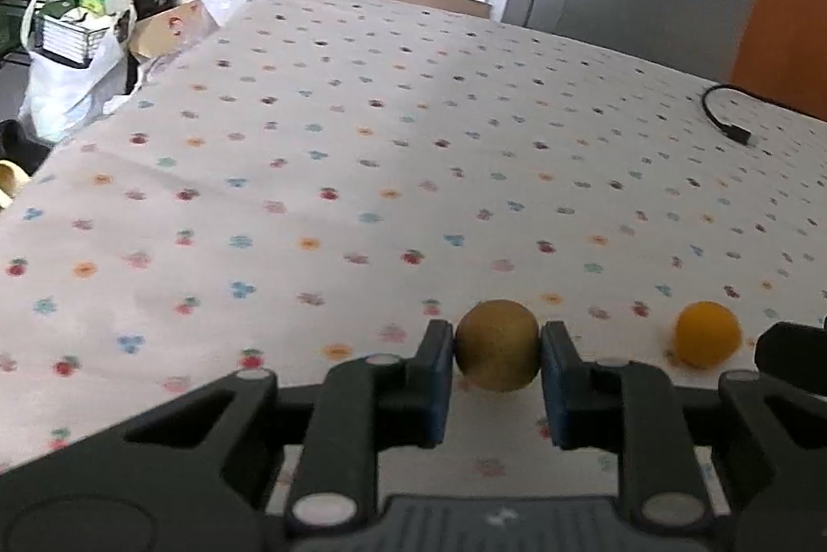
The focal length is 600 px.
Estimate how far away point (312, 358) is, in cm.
16.3
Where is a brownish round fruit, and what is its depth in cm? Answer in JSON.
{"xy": [495, 340], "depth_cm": 14.3}
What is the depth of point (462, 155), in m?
0.28
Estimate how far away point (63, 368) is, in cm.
12.7
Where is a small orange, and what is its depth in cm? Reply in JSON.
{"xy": [708, 332], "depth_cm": 19.8}
